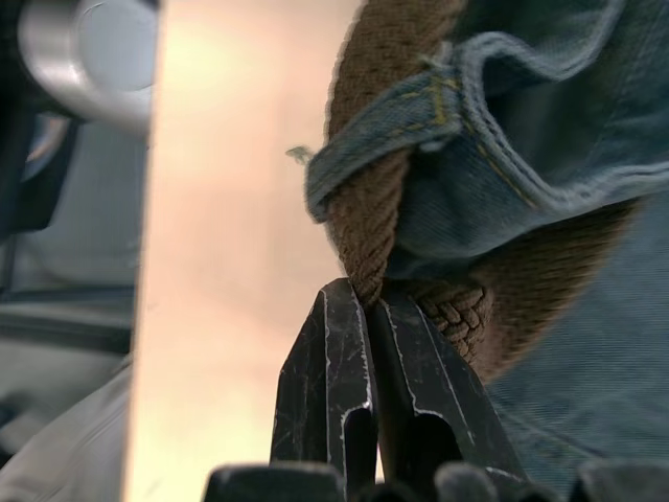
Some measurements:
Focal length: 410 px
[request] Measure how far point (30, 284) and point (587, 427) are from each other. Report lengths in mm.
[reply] 1018 mm
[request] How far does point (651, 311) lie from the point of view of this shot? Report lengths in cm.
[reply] 14.7 cm
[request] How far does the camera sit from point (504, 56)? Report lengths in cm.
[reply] 7.1 cm
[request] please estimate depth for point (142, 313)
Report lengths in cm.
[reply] 16.4 cm
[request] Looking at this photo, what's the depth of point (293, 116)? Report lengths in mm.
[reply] 159 mm
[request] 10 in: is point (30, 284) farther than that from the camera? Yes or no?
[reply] yes
